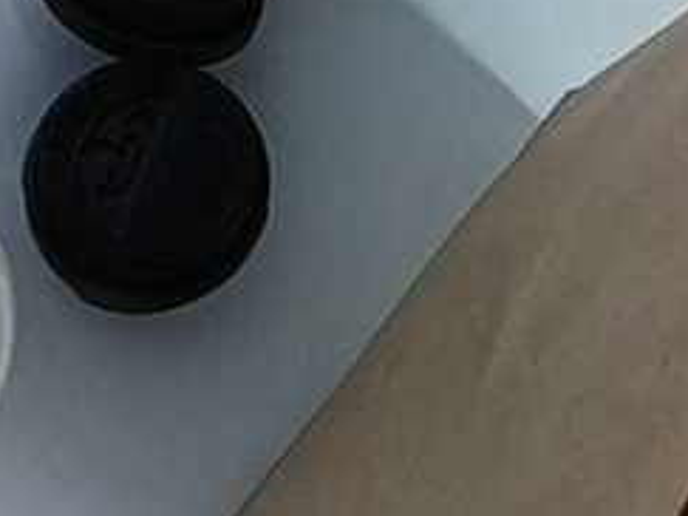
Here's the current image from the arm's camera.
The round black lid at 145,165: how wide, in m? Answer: About 0.086 m
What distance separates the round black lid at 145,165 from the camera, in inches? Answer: About 12.9 in
